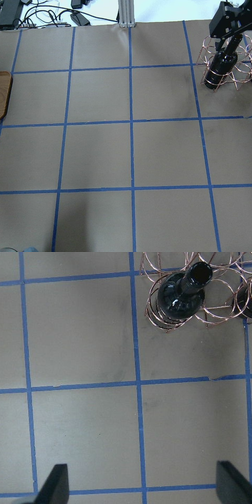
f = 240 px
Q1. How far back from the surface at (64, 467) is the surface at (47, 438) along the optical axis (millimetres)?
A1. Roughly 408 mm.

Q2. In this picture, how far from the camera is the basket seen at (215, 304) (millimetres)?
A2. Roughly 523 mm from the viewpoint.

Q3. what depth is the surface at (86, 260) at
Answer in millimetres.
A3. Its depth is about 527 mm.

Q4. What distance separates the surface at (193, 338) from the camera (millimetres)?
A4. 529 mm.

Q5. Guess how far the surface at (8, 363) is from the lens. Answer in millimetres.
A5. Around 540 mm.

